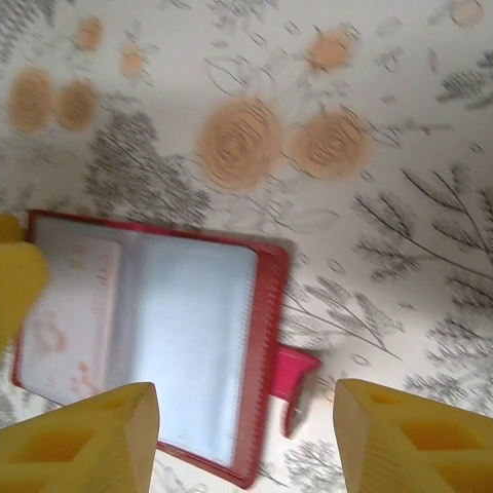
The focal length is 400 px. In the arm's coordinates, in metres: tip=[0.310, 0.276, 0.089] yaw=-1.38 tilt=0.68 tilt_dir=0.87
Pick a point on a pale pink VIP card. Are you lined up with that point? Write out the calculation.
Pale pink VIP card: pixel (68, 328)
Going straight down, the gripper lands at: (328, 346)
Error right in the image: about -0.140 m
Error up in the image: about 0.001 m
Image right, in the arm's axes = (cos(yaw), sin(yaw)) = (cos(-1.38), sin(-1.38)) = (0.190, -0.982)
Image up, in the arm's axes = (-sin(yaw), cos(yaw)) = (0.982, 0.190)
Move = error right * image right + error up * image up = -0.140 * (0.190, -0.982) + 0.001 * (0.982, 0.190) = (-0.026, 0.138) m
Target = tip + move = (0.310, 0.276) + (-0.026, 0.138) = (0.284, 0.414) m
Distance to move = sqrt((-0.026)^2 + 0.138^2) = 0.140 m
Lined up (within 0.02 m)? 0.140 >= 0.02, so no
